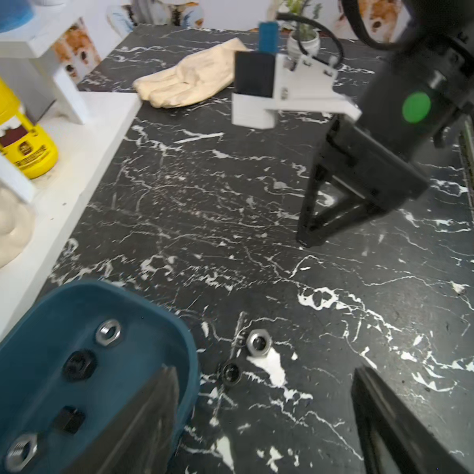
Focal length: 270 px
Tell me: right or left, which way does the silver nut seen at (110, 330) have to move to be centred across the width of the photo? Right.
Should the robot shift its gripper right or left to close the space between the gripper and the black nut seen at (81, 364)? Left.
